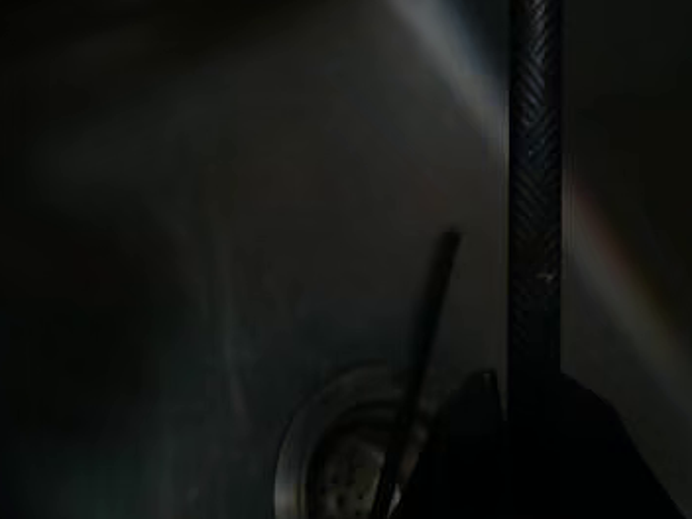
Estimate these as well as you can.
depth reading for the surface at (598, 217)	35.8 cm.
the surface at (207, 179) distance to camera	30.2 cm.
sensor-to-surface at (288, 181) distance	31.6 cm.
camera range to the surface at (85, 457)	26.1 cm.
